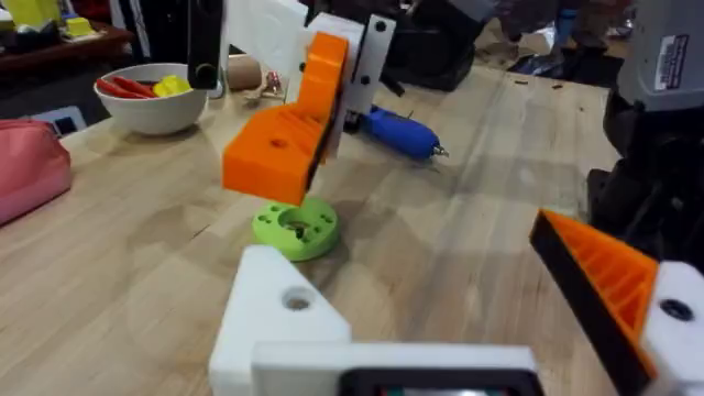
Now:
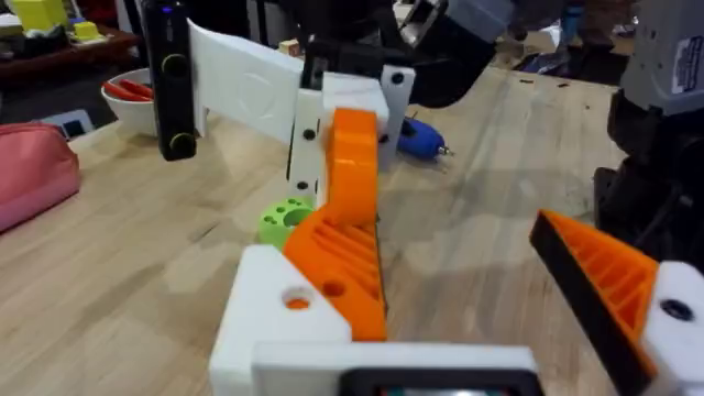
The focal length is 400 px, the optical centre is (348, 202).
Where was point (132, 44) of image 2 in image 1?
[126, 40]
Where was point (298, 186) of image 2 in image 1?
hidden
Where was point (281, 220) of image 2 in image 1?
[275, 219]
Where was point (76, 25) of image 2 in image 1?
[69, 21]
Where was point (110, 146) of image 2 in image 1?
[103, 144]
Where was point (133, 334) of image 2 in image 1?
[126, 334]
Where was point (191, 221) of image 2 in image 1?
[185, 220]
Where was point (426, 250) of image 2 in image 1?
[421, 250]
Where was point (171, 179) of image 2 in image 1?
[164, 178]
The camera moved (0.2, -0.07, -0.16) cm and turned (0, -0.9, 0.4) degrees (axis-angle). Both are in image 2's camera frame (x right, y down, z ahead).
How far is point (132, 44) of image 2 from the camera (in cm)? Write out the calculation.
Match in image 1: (126, 40)
Lens distortion: small
With the camera's turn undone = (126, 40) rotated by (0, 0.9, -0.4) degrees = (133, 43)
Disparity in x = 133 − 132 = 1 px, too small to triangulate
Depth by eye ≈ 146.8 cm
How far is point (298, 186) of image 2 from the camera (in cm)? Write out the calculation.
Match in image 1: hidden, so can't triangulate
Depth by eye ≈ 28.1 cm
